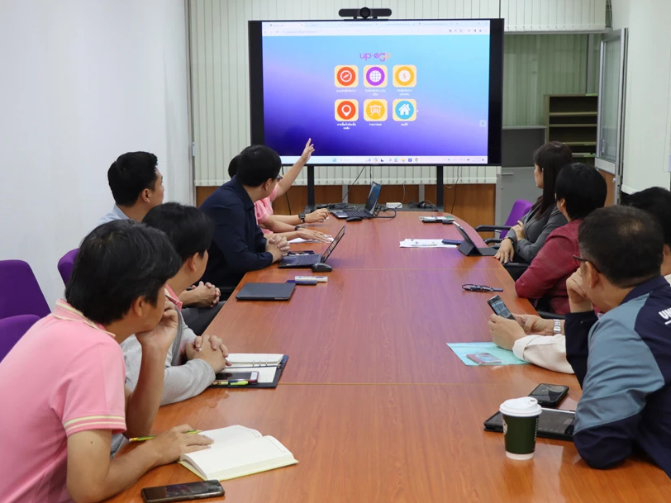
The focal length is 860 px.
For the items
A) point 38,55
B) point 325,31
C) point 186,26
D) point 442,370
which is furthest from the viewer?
point 186,26

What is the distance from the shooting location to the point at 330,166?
304 inches

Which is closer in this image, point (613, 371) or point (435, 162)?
point (613, 371)

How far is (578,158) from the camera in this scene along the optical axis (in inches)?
338

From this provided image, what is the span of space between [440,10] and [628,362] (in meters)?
6.39

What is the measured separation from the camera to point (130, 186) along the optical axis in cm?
404

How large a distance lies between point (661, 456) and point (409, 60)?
521 centimetres

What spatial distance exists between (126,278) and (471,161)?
17.0 feet

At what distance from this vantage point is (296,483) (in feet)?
5.89

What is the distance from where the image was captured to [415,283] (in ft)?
12.6

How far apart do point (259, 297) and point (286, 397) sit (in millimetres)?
1210

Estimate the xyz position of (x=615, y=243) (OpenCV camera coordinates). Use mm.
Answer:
(646, -19, 1977)

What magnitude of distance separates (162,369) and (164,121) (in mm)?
5414

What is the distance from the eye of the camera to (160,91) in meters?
7.04

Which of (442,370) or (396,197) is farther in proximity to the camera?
(396,197)

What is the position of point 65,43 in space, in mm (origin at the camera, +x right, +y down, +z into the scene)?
(-1526, -1177, 4903)

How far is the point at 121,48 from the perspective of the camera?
5.97 metres

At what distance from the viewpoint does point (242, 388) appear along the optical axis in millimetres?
2420

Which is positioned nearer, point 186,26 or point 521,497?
point 521,497

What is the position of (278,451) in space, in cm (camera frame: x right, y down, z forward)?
(-13, 45, 192)

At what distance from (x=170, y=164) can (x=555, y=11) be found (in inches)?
144

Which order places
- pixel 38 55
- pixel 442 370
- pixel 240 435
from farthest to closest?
pixel 38 55 > pixel 442 370 > pixel 240 435

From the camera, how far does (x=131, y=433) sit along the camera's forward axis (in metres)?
2.06
